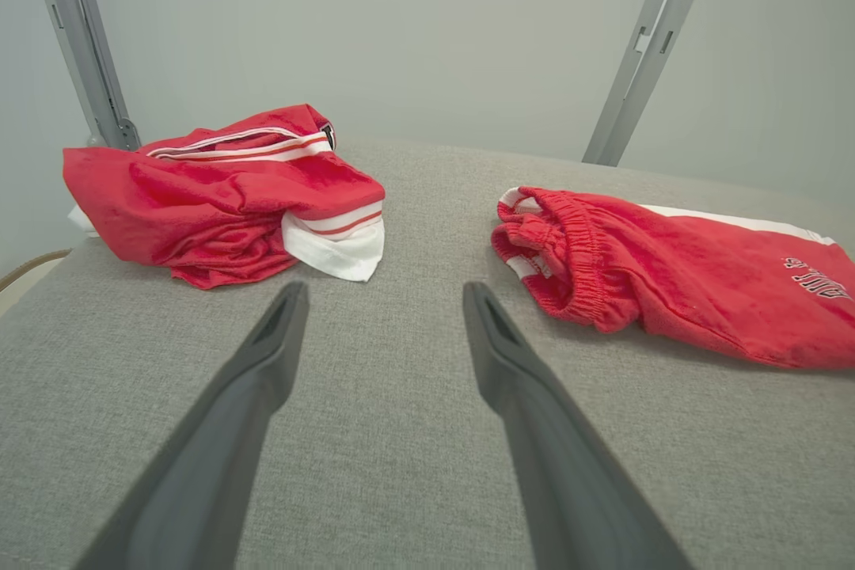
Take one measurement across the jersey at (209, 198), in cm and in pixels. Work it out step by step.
True size ≈ 20.3 cm
Edge pixels: (76, 205), (384, 190)
Size in pixels = √((384 − 76)² + (205 − 190)²) = 308 px
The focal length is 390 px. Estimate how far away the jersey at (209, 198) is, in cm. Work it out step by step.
Distance from the camera = focal length × true size / size in pixels = 390 × 20.3 / 308 = 25.7 cm
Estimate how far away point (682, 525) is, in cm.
17.6
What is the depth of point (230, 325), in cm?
23.8
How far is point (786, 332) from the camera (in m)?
0.228
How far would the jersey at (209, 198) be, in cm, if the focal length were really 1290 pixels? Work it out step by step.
Distance from the camera = focal length × true size / size in pixels = 1290 × 20.3 / 308 = 85.0 cm
